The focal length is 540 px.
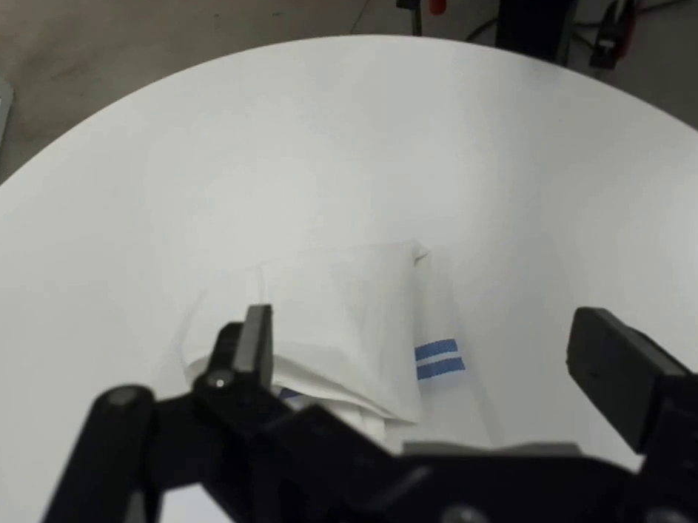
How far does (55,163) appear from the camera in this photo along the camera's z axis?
0.565 m

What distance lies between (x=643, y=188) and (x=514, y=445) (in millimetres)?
229

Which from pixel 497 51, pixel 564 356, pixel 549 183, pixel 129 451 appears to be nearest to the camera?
pixel 129 451

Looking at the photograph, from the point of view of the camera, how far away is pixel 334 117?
53.5 cm

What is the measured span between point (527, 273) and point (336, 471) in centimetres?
38.5

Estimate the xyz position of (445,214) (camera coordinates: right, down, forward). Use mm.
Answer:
(82, -41, 472)

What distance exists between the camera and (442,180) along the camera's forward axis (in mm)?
486

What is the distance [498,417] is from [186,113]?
16.77 inches

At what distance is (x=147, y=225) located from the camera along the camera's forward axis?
524 mm

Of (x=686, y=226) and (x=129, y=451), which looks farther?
(x=686, y=226)

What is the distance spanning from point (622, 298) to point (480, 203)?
13.1cm

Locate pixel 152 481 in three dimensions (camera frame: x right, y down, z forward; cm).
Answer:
(-3.6, 4.0, 9.6)

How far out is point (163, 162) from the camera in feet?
1.802

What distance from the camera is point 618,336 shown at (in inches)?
5.58

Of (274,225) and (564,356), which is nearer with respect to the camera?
(564,356)

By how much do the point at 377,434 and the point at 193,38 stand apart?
1632mm

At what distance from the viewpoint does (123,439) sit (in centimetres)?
9.3

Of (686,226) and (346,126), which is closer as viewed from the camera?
(686,226)

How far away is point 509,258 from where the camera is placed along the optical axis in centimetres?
44.6

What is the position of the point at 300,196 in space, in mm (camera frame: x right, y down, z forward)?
(-46, -61, 509)

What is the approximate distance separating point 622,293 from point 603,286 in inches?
0.53

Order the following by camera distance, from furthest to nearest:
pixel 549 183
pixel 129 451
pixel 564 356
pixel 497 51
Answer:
pixel 497 51
pixel 549 183
pixel 564 356
pixel 129 451

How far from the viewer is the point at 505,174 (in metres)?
0.475
